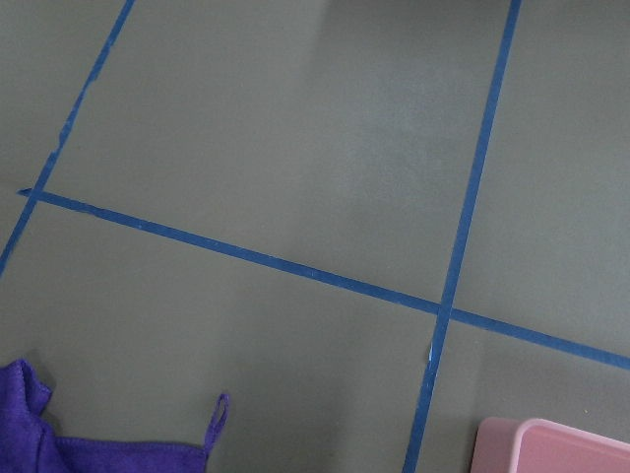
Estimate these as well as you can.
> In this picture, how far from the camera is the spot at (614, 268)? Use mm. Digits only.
400
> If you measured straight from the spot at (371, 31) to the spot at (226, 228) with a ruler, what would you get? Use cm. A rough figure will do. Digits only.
25
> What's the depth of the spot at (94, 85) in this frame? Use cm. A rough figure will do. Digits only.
47
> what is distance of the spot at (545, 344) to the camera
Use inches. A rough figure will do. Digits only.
15
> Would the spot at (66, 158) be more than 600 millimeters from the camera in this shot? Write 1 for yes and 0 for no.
0
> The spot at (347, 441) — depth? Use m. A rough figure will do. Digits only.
0.37
